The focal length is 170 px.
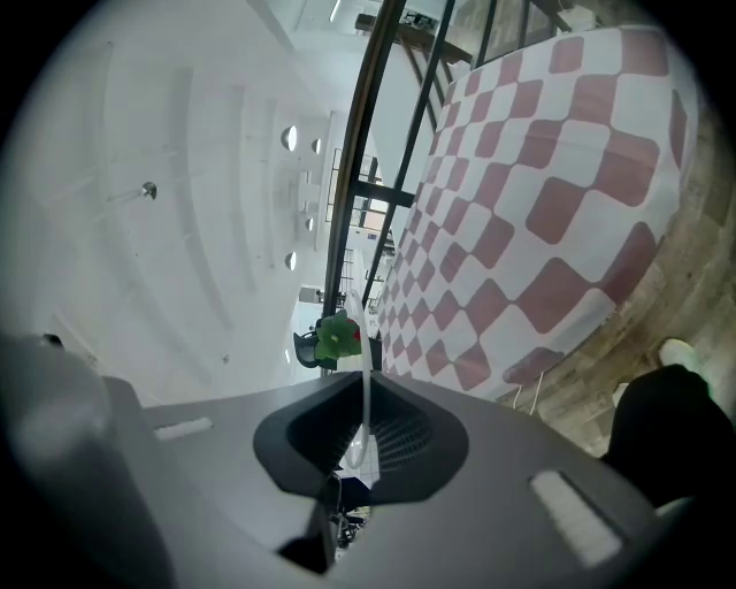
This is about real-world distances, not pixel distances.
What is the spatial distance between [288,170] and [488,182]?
575.4cm

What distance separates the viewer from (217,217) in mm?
2826

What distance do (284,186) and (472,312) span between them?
5844 mm

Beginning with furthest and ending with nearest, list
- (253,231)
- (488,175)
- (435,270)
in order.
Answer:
(253,231)
(435,270)
(488,175)

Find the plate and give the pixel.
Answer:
[365,357]

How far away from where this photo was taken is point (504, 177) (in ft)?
0.751

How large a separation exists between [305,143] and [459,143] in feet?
19.843

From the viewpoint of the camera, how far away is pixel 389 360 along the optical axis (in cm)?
68.3

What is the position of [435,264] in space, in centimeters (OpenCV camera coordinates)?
(17.5, -7.5, 44.7)

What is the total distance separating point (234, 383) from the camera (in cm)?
324.7

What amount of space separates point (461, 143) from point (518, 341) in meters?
0.469

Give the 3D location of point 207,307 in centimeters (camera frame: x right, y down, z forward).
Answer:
(-351.4, 33.8, 297.0)

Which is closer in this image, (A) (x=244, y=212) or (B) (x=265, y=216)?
(A) (x=244, y=212)

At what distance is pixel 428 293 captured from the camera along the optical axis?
465mm

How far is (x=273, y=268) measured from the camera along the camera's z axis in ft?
17.294

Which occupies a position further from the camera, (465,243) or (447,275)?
(447,275)

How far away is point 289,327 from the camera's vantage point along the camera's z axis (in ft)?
18.034

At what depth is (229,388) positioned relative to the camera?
3097 millimetres
